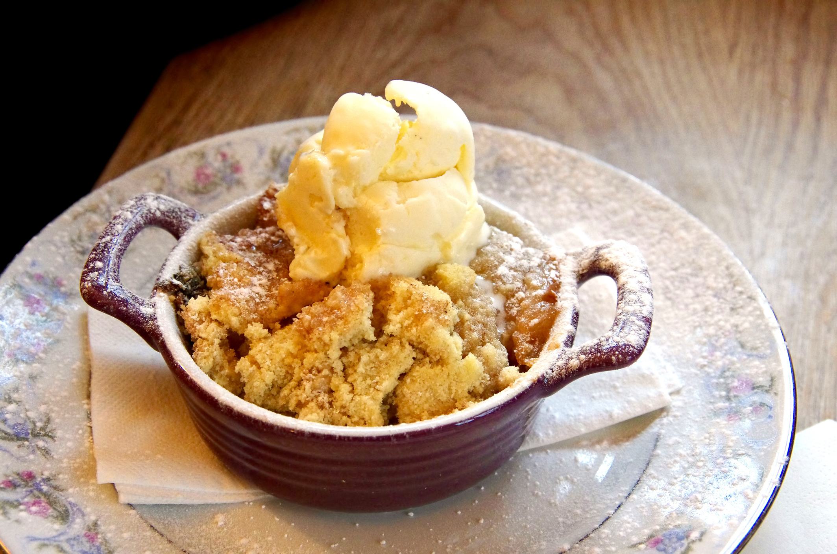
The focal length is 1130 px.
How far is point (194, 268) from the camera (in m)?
0.323
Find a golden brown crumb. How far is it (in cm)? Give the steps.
Position in the image: (364, 331)
Opposite edges: (187, 328), (548, 331)
Size in pixels = sqrt((548 - 187)**2 + (331 - 328)**2) = 361 px
True size ~ 9.6 cm
Depth = focal length * true size / size in pixels = 1130 * 9.6 / 361 = 30.0 cm
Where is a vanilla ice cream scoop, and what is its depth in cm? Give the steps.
Position in the image: (383, 189)
Opposite edges: (291, 263), (469, 124)
Size in pixels = sqrt((469 - 291)**2 + (263 - 124)**2) = 226 px
True size ~ 6.1 cm
Depth = focal length * true size / size in pixels = 1130 * 6.1 / 226 = 30.5 cm
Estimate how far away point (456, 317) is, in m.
0.303
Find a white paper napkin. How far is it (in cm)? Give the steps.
Position in the image: (149, 426)
Opposite edges: (87, 312), (196, 503)
Size in pixels = sqrt((196 - 87)**2 + (503 - 312)**2) = 220 px
True size ~ 6.2 cm
Depth = focal length * true size / size in pixels = 1130 * 6.2 / 220 = 31.8 cm
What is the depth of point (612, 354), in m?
0.290
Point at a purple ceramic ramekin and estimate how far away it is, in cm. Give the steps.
Position in the image: (365, 448)
Opposite edges: (84, 298), (633, 361)
Size in pixels = sqrt((633 - 84)**2 + (361 - 298)**2) = 553 px
True size ~ 14.4 cm
Depth = focal length * true size / size in pixels = 1130 * 14.4 / 553 = 29.4 cm
